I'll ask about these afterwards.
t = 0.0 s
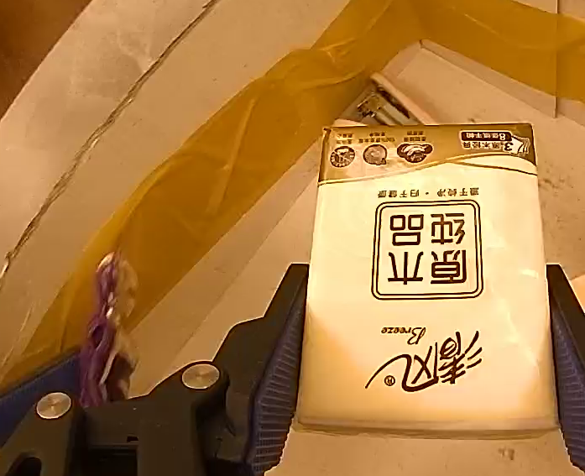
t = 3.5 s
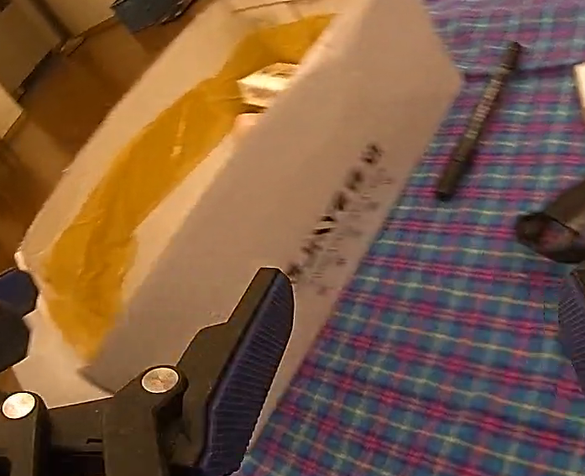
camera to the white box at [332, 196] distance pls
12 inches
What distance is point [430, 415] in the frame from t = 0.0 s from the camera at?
4 inches
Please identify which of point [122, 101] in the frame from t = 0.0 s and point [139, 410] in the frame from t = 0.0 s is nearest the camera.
point [139, 410] in the frame from t = 0.0 s
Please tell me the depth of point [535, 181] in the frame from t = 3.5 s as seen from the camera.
11 inches
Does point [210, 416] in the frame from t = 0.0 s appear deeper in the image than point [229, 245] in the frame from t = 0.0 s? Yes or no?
no
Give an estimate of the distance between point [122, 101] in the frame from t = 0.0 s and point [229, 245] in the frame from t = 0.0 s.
4 inches
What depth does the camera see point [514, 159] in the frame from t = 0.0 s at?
4 inches
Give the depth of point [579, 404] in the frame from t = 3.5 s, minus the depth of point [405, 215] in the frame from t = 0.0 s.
3 inches
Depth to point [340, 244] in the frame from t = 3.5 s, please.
12 inches
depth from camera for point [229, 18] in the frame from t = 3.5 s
18 inches
